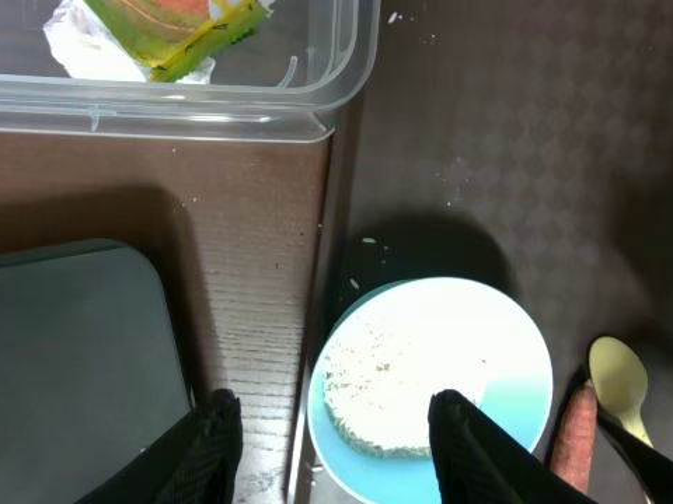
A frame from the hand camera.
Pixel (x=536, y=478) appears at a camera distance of 0.06m.
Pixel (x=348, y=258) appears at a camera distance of 0.24m.
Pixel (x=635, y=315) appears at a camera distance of 0.27m.
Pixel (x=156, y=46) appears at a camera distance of 0.17m.
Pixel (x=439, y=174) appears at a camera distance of 0.24m.
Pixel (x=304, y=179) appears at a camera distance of 0.24m.
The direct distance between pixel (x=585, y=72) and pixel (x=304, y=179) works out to 0.16m.
